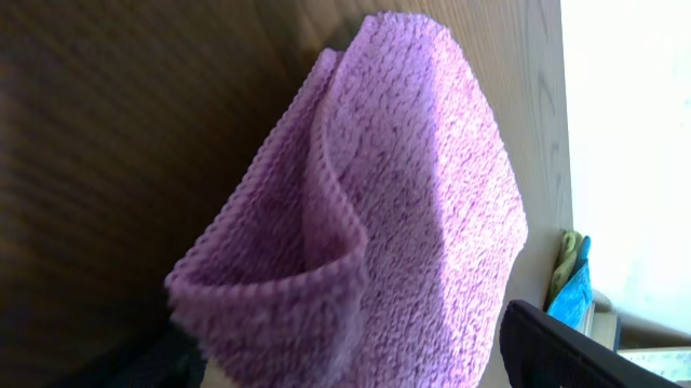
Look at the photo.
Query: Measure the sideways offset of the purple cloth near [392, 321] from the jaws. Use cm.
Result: right: 1.4 centimetres
